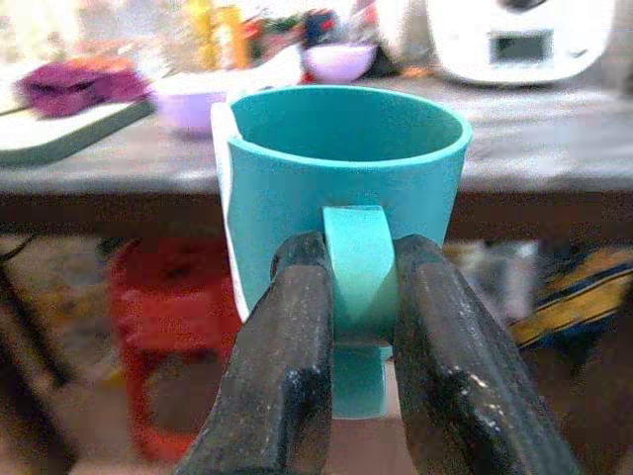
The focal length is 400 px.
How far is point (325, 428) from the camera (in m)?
0.065
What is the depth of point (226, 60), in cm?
85.2
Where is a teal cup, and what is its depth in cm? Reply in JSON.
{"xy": [357, 165], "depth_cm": 9.5}
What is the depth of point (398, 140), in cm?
15.7
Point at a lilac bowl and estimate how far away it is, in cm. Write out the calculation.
Position in the image: (332, 63)
Edges: (305, 63), (371, 63)
Size in pixels = 371 - 305 = 66 px
True size: about 14.6 cm
Distance from the camera = focal length * true size / size in pixels = 400 * 14.6 / 66 = 88.5 cm
